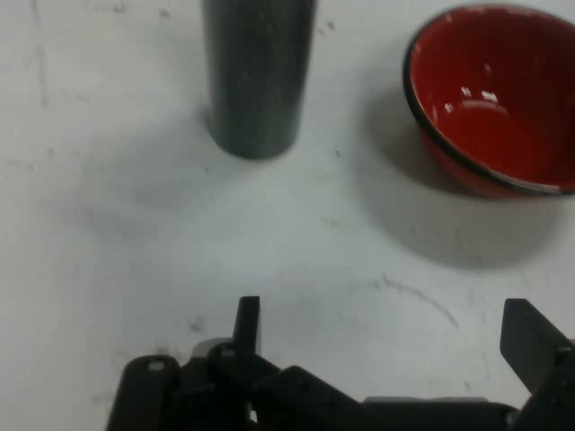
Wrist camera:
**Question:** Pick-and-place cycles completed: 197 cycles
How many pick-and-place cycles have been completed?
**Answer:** 197 cycles

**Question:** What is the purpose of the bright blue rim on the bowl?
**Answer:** The rim is black, not blue.

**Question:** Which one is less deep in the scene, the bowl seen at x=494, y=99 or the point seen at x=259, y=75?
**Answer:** point seen at x=259, y=75

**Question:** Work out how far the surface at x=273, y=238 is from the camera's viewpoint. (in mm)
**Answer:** 344

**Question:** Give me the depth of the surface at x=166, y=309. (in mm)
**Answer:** 316

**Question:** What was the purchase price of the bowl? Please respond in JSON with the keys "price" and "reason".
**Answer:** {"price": null, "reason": "The price cannot be determined from the photo."}

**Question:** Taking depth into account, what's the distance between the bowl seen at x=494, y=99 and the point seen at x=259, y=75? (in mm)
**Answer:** 198

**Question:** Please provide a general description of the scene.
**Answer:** A shiny red bowl with a dark rim and a dark grey cylindrical object stand on a pale, scuffed surface. The black fingers of a gripper are visible along the bottom edge. Soft shadows fall on the surface around the objects.

